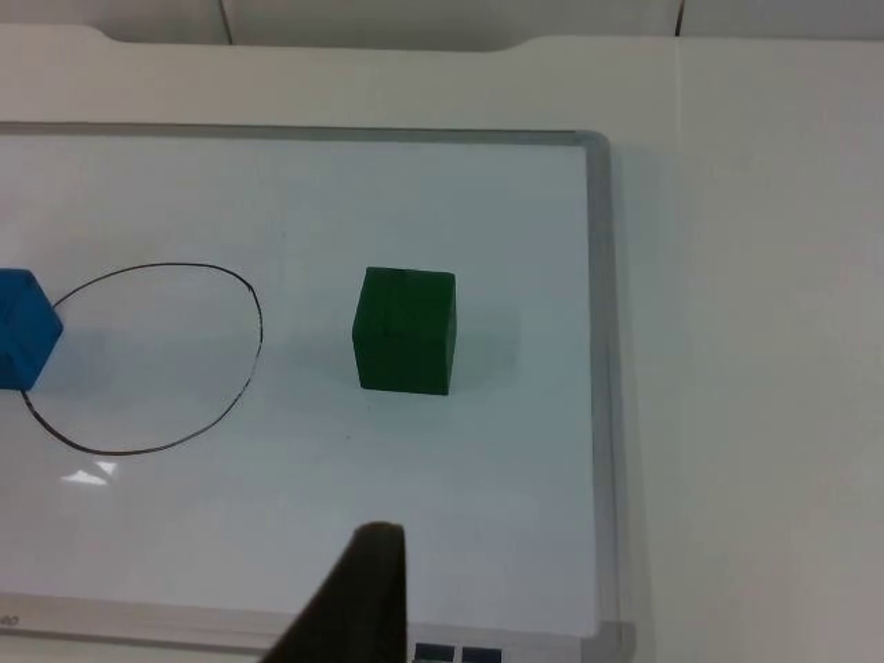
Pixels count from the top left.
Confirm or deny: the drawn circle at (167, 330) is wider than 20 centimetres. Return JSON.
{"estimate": false}

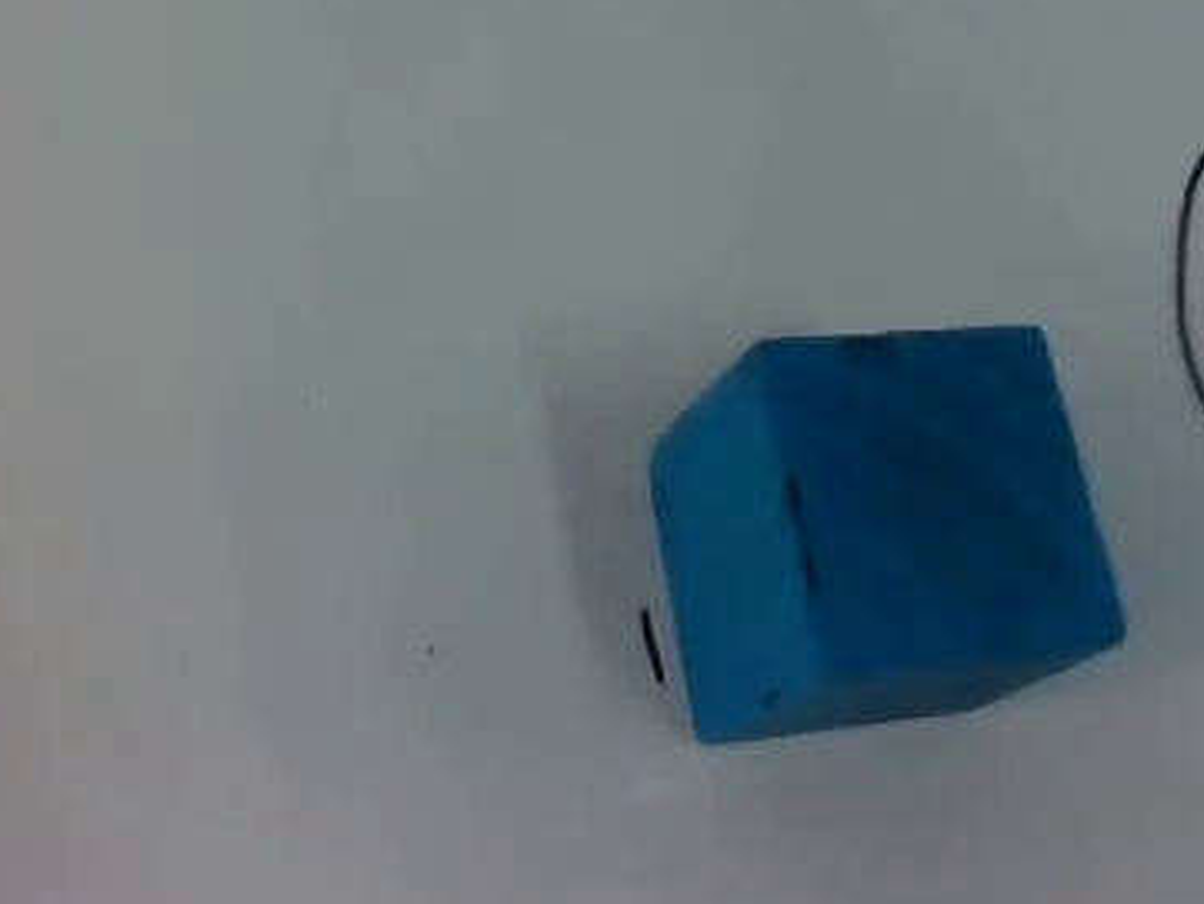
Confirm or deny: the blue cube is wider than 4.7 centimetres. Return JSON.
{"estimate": true}

